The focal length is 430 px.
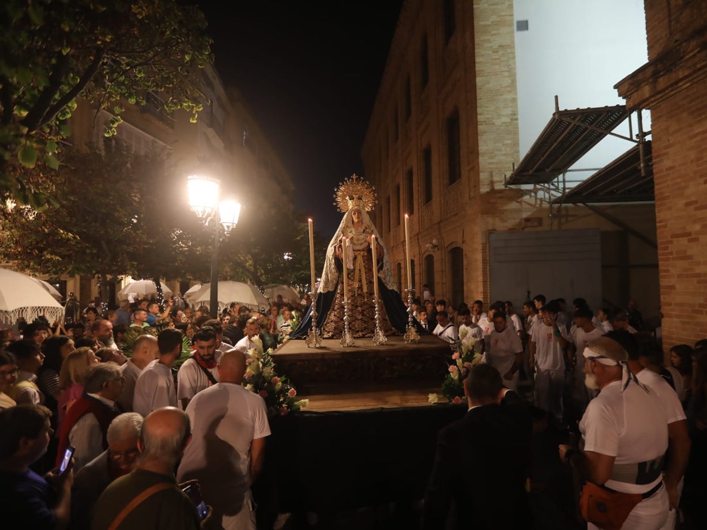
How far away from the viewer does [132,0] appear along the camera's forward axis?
14.5ft

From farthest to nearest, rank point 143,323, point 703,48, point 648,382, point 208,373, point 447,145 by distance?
point 447,145, point 143,323, point 703,48, point 208,373, point 648,382

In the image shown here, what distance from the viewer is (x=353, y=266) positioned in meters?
7.20

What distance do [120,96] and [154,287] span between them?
12756 mm

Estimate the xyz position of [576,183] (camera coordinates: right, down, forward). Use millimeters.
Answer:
(6396, -2350, 12248)

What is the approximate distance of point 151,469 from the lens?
80.6 inches

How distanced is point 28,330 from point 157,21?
15.0 feet

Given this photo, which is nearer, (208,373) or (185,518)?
(185,518)

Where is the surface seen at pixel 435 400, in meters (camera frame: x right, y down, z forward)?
(0.90, 1.48, 4.69)

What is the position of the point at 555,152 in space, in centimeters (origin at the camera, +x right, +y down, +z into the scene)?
(494, -275, 1041)

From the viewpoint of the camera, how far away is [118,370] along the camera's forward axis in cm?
332

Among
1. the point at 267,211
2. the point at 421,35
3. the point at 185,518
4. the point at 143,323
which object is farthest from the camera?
the point at 267,211

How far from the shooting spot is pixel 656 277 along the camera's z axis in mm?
12066

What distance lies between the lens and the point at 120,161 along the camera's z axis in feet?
50.6

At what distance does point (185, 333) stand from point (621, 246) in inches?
459

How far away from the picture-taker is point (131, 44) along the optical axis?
511 cm

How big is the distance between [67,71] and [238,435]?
360cm

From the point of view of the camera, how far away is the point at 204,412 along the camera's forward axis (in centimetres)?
311

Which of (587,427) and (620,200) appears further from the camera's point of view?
(620,200)

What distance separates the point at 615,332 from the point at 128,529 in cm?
398

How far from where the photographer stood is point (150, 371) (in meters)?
3.96

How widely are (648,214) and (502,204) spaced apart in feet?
13.4
